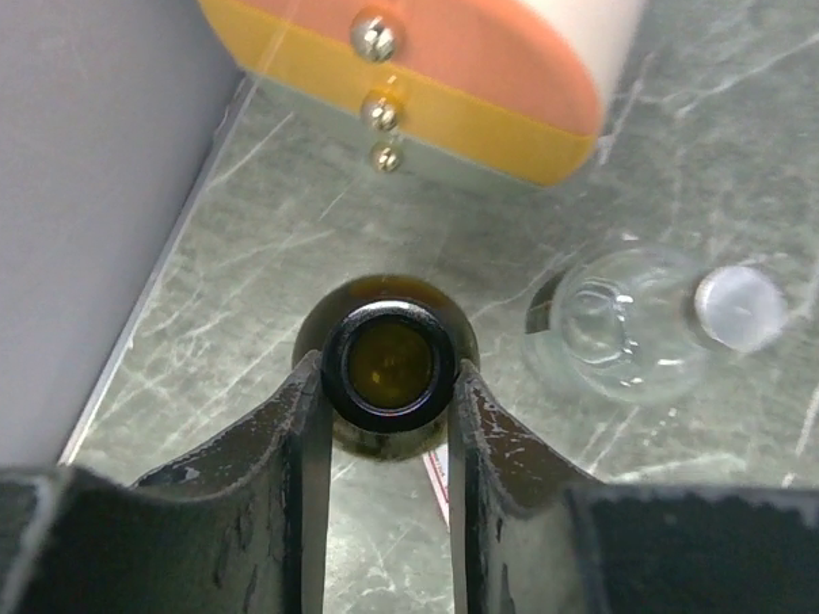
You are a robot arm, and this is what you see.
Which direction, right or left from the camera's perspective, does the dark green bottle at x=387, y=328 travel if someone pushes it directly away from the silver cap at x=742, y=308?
left
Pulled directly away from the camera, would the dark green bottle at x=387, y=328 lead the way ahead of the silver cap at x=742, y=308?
no
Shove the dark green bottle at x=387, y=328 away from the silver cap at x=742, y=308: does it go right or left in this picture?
left
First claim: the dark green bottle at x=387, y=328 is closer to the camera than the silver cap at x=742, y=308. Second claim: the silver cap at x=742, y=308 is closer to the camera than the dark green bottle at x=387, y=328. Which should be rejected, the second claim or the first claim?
the second claim
